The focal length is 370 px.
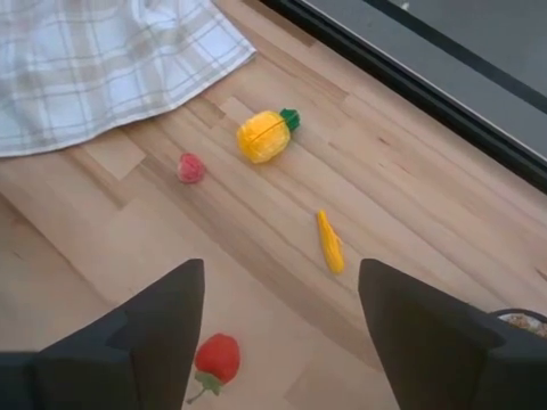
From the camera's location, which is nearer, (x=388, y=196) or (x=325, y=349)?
(x=325, y=349)

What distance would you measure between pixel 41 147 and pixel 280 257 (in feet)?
0.956

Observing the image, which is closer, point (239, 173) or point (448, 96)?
point (239, 173)

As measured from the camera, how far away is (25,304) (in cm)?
34.4

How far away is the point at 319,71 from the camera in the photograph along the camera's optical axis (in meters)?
0.456

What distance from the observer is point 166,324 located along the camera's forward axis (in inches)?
2.74

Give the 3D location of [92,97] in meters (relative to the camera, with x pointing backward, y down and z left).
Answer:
(-0.412, -0.124, 0.208)

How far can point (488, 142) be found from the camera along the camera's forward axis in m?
0.429

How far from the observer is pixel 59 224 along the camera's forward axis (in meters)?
0.371

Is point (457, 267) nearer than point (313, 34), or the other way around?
point (457, 267)

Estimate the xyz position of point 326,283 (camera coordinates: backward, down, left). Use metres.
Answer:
(-0.373, 0.078, -0.052)

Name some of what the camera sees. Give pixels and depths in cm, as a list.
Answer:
- yellow fruit (264, 134): 37.5 cm
- red strawberry (219, 359): 31.3 cm

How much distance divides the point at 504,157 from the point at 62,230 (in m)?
0.490

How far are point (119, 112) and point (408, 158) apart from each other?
33.0 cm

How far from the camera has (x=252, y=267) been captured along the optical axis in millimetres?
373

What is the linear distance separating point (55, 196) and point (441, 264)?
0.413 metres

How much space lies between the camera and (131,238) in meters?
0.373

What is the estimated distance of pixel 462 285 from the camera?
15.10 inches
